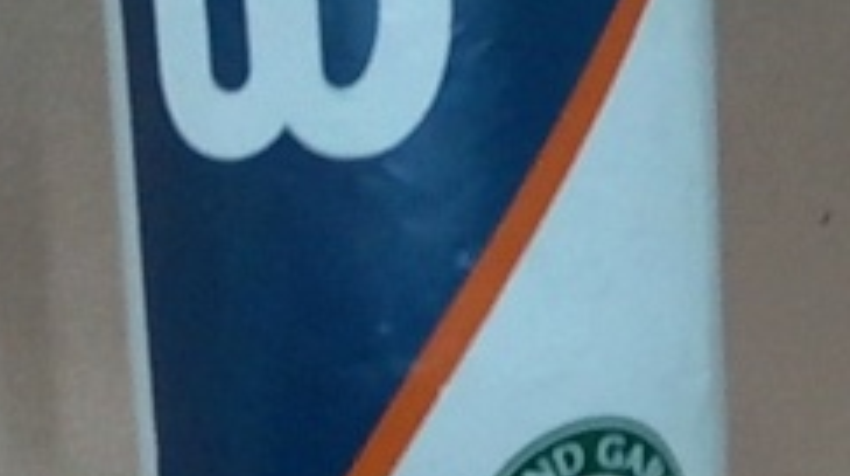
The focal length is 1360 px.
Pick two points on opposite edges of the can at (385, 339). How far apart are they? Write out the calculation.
True span ≈ 6.6 cm
Endpoints: (135, 346), (719, 331)
Span in pixels = sqrt((719 - 135)^2 + (346 - 331)^2) = 584 px
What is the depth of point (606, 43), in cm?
13.9
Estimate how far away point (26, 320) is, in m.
0.207
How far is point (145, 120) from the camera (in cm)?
14.7
